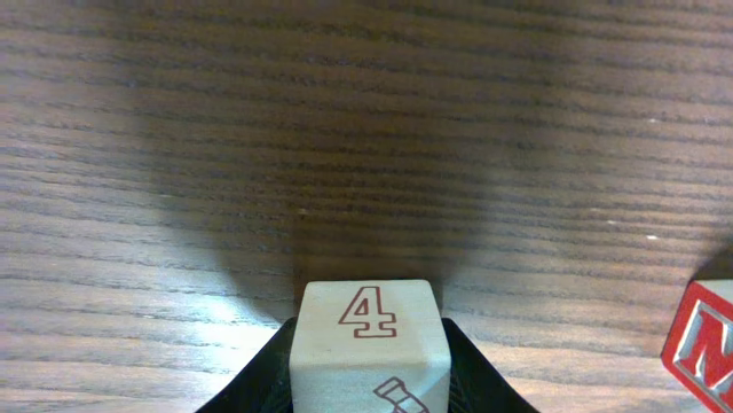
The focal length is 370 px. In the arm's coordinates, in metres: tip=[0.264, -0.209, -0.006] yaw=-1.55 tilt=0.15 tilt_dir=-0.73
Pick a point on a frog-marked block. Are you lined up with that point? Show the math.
Frog-marked block: pixel (370, 353)
Going straight down, the gripper lands at: (363, 322)
Gap right in the picture ≈ -0.002 m
Gap up in the picture ≈ 0.014 m (as if seen from straight overhead; perspective puts the point's pixel below the landing spot)
Picture right, in the arm's axes = (cos(yaw), sin(yaw)) = (cos(-1.55), sin(-1.55)) = (0.021, -1.000)
Picture up, in the arm's axes = (-sin(yaw), cos(yaw)) = (1.000, 0.021)
Move = gap right × picture right + gap up × picture up = -0.002 × (0.021, -1.000) + 0.014 × (1.000, 0.021) = (0.014, 0.002) m
Goal = tip + move = (0.264, -0.209) + (0.014, 0.002) = (0.278, -0.207) m
Length of the move = √(0.014² + 0.002²) = 0.014 m
Lined up (within 0.02 m)? 0.014 < 0.02, so yes
